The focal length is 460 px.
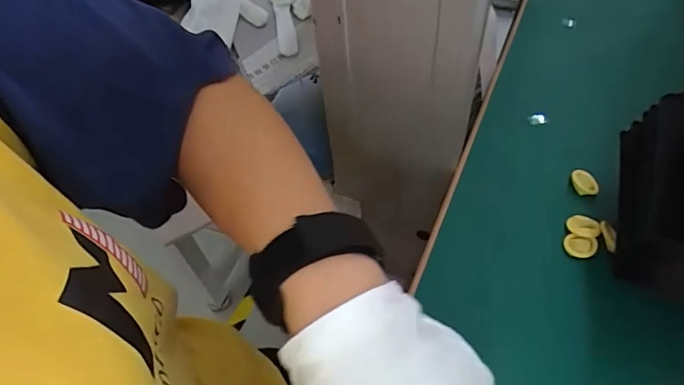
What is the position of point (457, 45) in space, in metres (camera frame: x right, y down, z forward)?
(0.074, -0.094, 0.297)

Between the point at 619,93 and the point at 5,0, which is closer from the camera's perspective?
the point at 5,0

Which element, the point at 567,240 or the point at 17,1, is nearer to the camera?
the point at 17,1

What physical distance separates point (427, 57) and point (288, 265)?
0.616 ft

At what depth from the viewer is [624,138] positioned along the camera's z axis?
0.287 m

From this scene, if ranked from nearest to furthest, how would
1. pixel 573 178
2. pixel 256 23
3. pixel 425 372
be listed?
1. pixel 425 372
2. pixel 573 178
3. pixel 256 23

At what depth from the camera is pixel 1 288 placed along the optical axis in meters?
0.148

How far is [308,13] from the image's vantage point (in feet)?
1.665

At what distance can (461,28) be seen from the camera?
28.6cm

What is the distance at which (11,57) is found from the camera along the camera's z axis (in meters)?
0.184

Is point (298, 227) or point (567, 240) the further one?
point (567, 240)

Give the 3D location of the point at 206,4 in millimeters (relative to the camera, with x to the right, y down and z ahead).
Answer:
(-142, -198, 488)

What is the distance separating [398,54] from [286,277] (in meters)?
0.196

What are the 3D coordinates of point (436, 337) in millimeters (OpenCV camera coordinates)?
(40, 62, 198)

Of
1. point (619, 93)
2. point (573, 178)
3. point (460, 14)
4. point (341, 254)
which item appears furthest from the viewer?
point (619, 93)

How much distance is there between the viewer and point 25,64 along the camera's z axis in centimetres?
19.0

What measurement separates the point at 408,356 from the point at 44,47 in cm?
19.7

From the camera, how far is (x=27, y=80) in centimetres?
19.3

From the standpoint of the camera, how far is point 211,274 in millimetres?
985

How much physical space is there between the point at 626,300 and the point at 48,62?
333 mm

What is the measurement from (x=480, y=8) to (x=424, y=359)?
0.200 meters

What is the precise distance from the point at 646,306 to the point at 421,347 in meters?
0.174

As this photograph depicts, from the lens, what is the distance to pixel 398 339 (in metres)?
0.187
